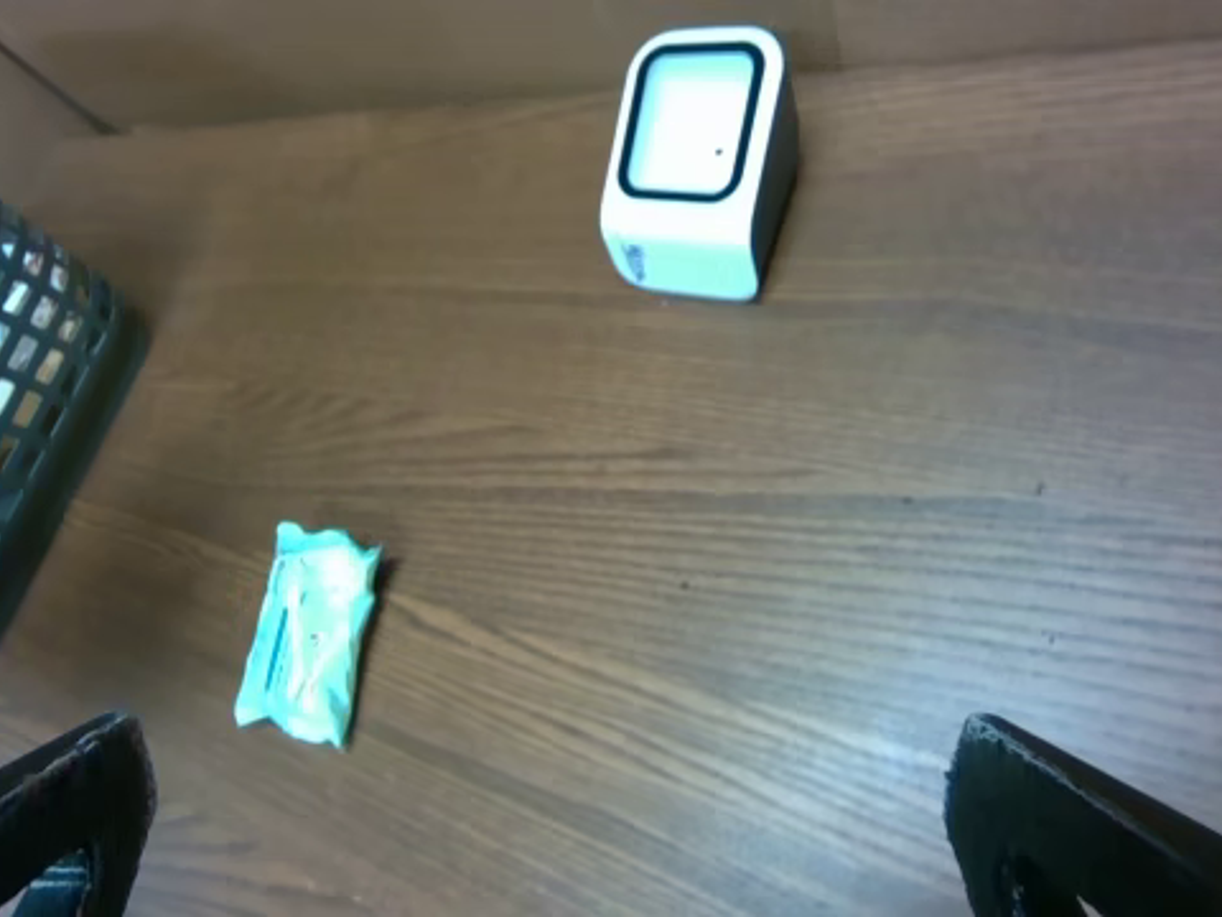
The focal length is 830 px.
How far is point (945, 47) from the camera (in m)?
0.47
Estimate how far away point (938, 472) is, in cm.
39.4
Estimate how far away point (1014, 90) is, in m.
0.45
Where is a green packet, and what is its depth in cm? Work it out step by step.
Location: (294, 696)
Opposite edges: (288, 731), (337, 531)
Apparent size = √((337 - 288)² + (731 - 531)²) = 206 px
Physical size ≈ 12.2 cm
Distance from the camera = focal length · physical size / apparent size = 830 · 12.2 / 206 = 49.2 cm
